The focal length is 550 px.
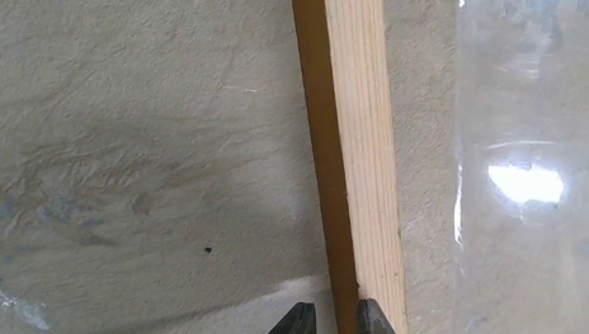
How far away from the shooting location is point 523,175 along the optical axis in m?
0.181

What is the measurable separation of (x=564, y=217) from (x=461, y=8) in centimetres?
9.1

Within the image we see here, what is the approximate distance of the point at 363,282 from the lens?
0.151m

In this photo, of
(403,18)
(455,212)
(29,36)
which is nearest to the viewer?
(29,36)

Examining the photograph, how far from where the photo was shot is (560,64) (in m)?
0.175

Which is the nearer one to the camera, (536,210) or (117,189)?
(117,189)

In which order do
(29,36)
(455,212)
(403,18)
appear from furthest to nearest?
(455,212) > (403,18) > (29,36)

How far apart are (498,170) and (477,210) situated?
0.58 inches

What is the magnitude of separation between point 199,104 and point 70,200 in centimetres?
3.7

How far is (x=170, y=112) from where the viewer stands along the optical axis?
137mm

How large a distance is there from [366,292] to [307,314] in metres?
0.029

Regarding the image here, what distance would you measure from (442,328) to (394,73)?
0.092 metres

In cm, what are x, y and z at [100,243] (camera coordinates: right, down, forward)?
(-4.7, 1.9, 13.8)

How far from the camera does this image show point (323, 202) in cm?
15.5

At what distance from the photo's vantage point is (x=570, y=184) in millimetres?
191

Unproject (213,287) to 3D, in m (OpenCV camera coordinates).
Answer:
(-0.022, 0.033, 0.151)

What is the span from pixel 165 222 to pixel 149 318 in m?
0.027

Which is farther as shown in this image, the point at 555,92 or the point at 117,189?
the point at 555,92

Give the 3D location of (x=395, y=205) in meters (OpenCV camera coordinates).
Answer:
(0.029, 0.011, 0.152)

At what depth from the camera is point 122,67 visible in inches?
5.16

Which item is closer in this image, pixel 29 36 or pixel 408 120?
pixel 29 36

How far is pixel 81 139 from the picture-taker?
0.431 ft

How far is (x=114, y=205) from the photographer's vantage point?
0.451 ft
